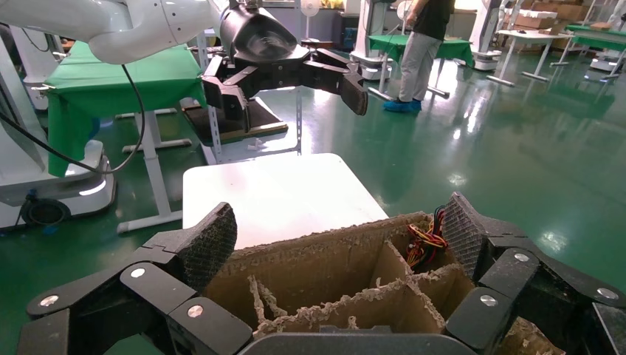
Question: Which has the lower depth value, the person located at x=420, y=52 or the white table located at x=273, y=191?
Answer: white table

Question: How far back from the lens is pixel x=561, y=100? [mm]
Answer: 4177

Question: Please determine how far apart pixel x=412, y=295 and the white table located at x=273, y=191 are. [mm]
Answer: 685

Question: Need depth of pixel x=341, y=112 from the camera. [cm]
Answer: 356.3

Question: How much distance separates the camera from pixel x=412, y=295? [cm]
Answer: 44.6

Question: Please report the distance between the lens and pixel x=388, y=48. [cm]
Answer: 358.0

